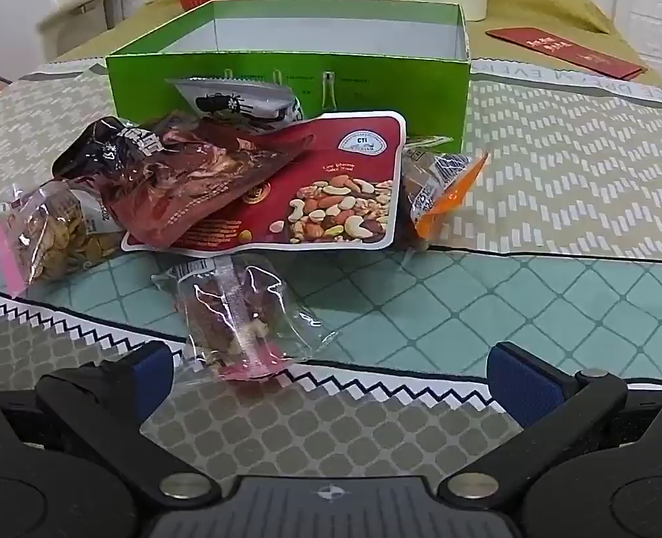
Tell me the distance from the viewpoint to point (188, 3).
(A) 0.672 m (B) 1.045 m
A
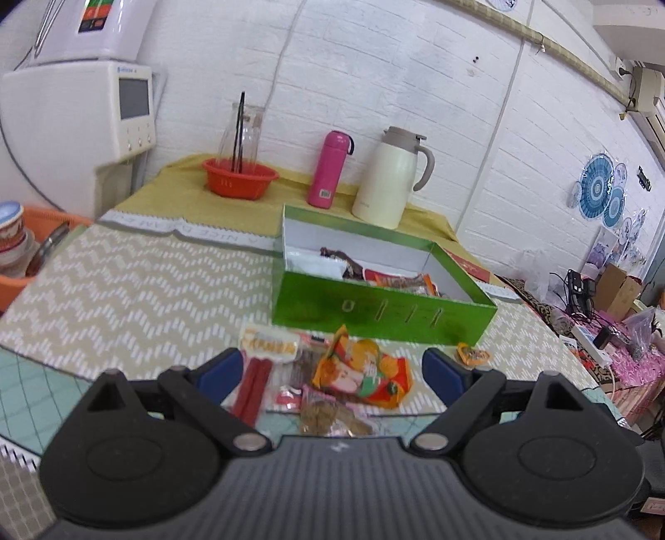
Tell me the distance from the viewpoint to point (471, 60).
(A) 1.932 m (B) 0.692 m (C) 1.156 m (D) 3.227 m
B
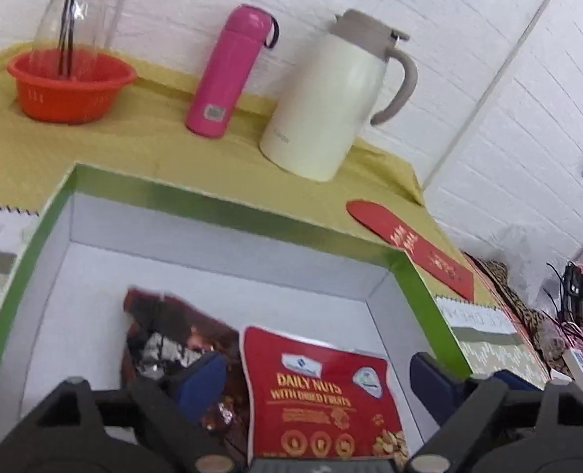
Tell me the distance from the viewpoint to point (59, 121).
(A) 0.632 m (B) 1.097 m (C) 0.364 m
C
